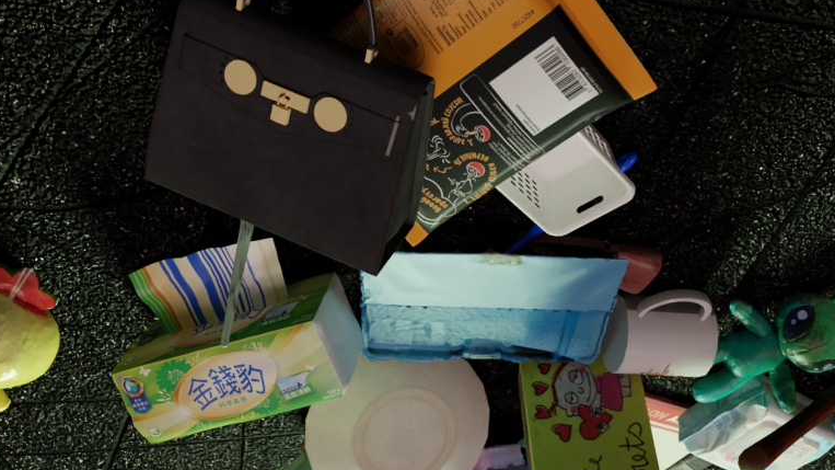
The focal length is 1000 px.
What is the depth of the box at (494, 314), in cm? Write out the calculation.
Edge pixels: (360, 305), (612, 309)
Actual span across the view ≈ 22.9 cm
Apparent span = sqrt((612 - 360)^2 + (309 - 305)^2) = 252 px
Depth = focal length * actual span / apparent span = 1000 * 22.9 / 252 = 90.9 cm
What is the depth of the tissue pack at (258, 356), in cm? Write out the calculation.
Edge pixels: (112, 380), (356, 318)
Actual span across the view ≈ 21.7 cm
Apparent span = sqrt((356 - 112)^2 + (380 - 318)^2) = 252 px
Depth = focal length * actual span / apparent span = 1000 * 21.7 / 252 = 86.1 cm
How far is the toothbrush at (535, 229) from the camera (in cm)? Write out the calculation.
Edge pixels: (507, 254), (637, 154)
Actual span across the view ≈ 13.8 cm
Apparent span = sqrt((637 - 507)^2 + (254 - 154)^2) = 164 px
Depth = focal length * actual span / apparent span = 1000 * 13.8 / 164 = 84.1 cm
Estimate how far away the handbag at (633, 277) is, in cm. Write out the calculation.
Edge pixels: (528, 246), (662, 265)
Actual span across the view ≈ 12.1 cm
Apparent span = sqrt((662 - 528)^2 + (265 - 246)^2) = 135 px
Depth = focal length * actual span / apparent span = 1000 * 12.1 / 135 = 89.6 cm
